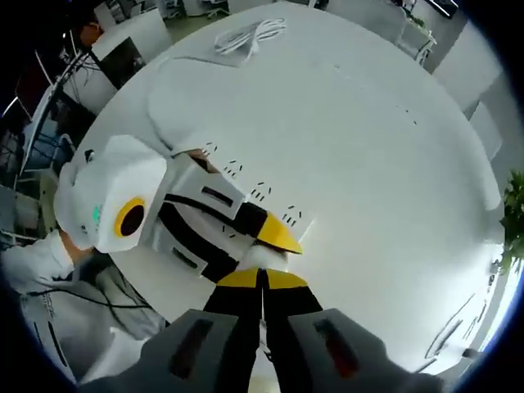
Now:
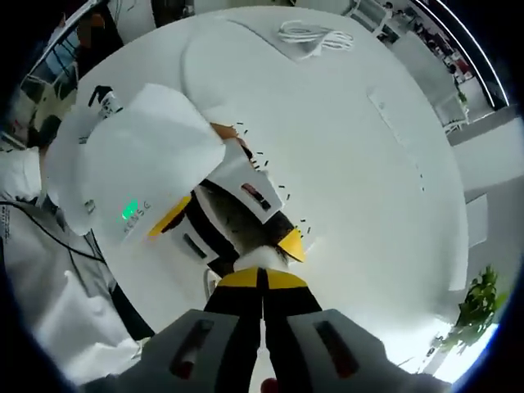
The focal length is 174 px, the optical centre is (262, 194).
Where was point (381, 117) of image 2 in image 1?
[340, 77]
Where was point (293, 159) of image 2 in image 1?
[266, 152]
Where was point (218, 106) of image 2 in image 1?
[187, 136]
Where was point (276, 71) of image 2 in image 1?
[224, 84]
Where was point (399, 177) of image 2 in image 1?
[381, 124]
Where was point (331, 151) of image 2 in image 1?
[299, 131]
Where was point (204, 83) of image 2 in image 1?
[169, 123]
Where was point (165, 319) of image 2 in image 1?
hidden
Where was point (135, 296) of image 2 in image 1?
hidden
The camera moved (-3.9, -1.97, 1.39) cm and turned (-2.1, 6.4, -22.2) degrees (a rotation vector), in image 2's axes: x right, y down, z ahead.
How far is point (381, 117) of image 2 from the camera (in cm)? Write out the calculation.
Match in image 1: (340, 77)
Lens distortion: too large to triangulate
Depth by eye ≈ 29.2 cm
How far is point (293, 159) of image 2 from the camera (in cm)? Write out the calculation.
Match in image 1: (266, 152)
Lens distortion: small
With the camera's turn undone = (266, 152) rotated by (2.1, -6.4, 22.2) degrees = (264, 146)
Disparity in x = 264 - 293 = -29 px
Pixels from centre = 264 - 262 = 2 px
Depth = (focal length · move right - pixels from centre · move ahead) / disparity = (174 · (-3.9) - 2 · 1.39) / (-29) = (-678.6 - 2.78) / (-29) = -681.38 / (-29) = 23.5 cm
